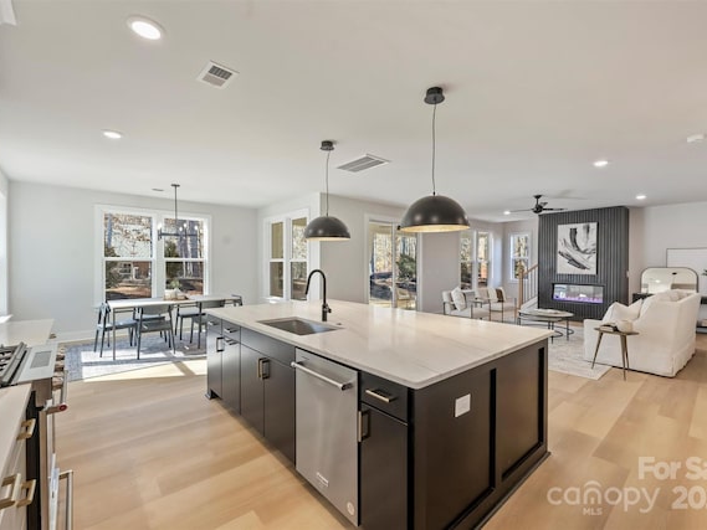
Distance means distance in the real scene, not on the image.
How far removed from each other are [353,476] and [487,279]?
943 centimetres

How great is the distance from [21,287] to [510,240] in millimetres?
11248

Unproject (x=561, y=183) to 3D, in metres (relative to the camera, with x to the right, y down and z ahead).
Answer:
(3.15, -1.24, 5.01)

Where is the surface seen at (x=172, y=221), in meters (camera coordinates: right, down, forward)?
(-3.56, -0.86, 6.94)

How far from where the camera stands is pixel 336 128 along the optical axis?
10.2 ft

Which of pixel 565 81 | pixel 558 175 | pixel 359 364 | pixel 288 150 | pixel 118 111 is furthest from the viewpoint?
pixel 558 175

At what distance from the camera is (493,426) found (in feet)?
6.03

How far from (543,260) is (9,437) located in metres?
9.24

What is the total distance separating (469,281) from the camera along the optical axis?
942 cm

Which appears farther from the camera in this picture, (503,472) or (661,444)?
(661,444)

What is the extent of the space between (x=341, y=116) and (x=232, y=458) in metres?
2.73

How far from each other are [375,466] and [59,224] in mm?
6615

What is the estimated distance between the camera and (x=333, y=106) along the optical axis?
8.75 feet

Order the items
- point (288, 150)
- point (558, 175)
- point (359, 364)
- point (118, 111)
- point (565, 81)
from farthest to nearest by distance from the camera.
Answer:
1. point (558, 175)
2. point (288, 150)
3. point (118, 111)
4. point (565, 81)
5. point (359, 364)

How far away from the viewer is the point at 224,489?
83.0 inches

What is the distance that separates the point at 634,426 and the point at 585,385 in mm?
921

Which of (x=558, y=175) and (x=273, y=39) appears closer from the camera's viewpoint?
(x=273, y=39)

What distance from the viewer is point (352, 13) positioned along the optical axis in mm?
1667

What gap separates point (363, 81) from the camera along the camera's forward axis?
229cm

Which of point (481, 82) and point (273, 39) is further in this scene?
point (481, 82)

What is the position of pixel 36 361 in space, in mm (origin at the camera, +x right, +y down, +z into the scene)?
(-1495, 459, 1693)

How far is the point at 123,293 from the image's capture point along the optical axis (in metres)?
6.47

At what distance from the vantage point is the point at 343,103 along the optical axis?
262 centimetres
